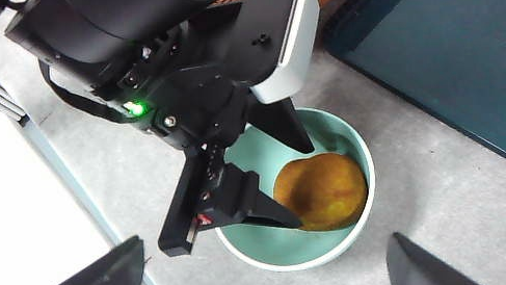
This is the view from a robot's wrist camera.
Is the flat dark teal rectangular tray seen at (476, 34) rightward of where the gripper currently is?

Yes.

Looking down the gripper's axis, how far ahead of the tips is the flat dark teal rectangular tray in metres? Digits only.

0.281

